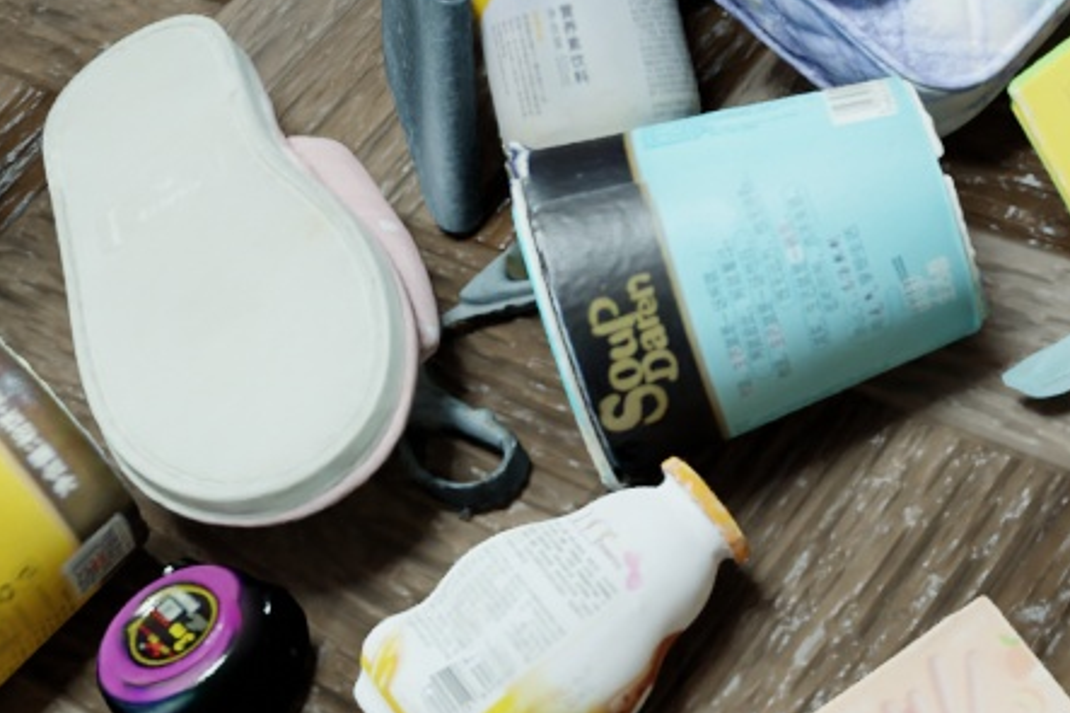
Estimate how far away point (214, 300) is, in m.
0.73
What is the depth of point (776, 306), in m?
0.59
